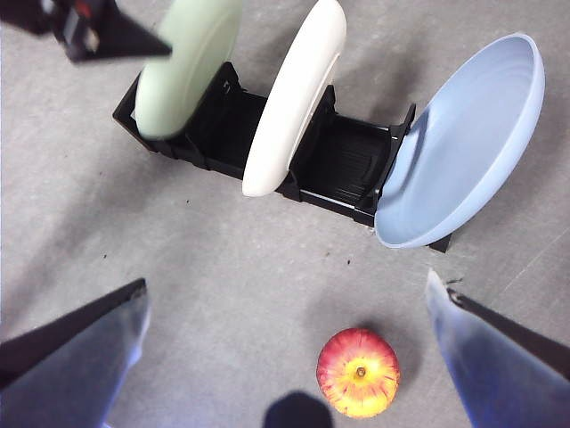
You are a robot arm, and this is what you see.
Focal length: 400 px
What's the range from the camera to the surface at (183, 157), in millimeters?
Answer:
509 mm.
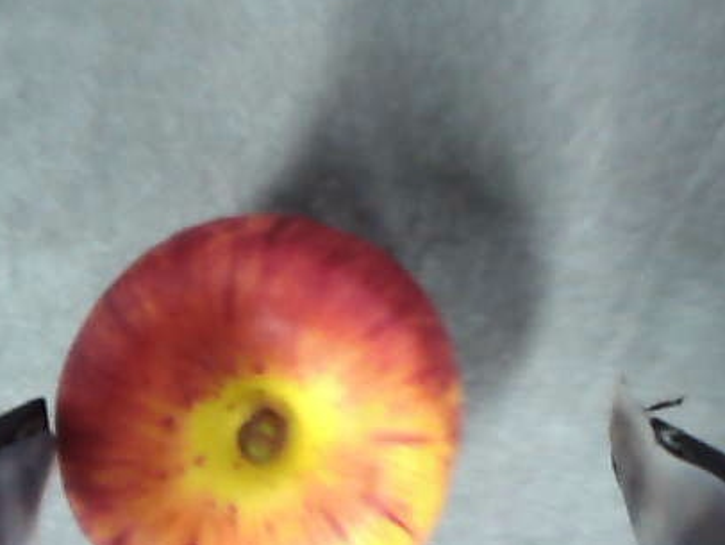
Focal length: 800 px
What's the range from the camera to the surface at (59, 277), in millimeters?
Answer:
195 mm.
